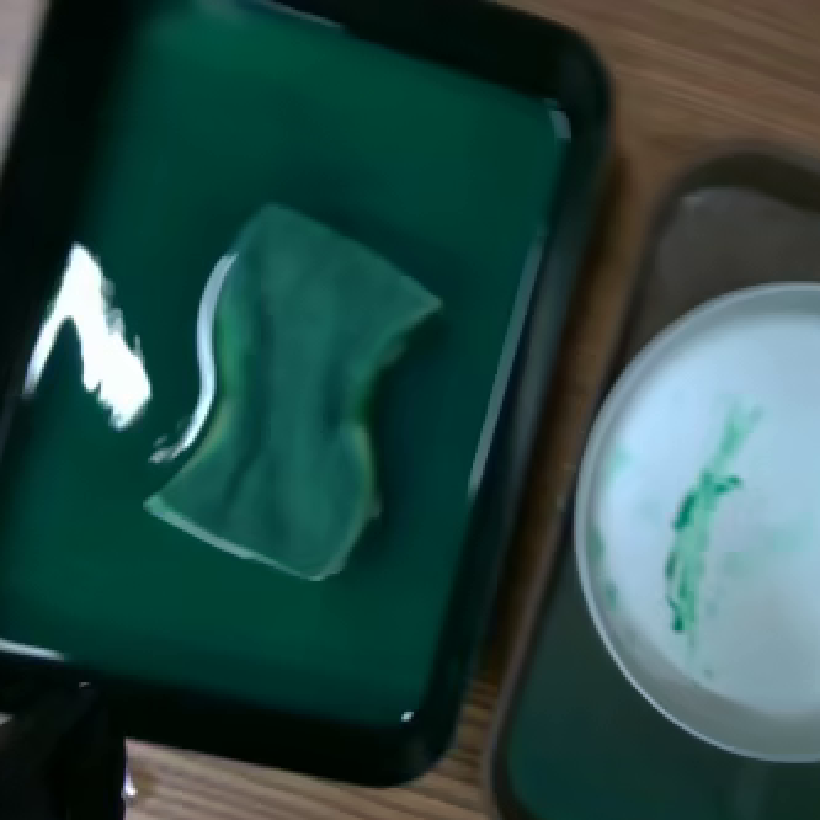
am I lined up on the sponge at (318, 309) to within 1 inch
nope
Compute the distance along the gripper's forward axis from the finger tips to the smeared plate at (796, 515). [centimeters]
21.2 centimeters along the approach axis.
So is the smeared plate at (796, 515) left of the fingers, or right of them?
Right.
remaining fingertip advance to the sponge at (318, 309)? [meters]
0.193 meters.
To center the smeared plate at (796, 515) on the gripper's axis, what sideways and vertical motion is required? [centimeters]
Go 12.3 centimeters right and 9.9 centimeters down.
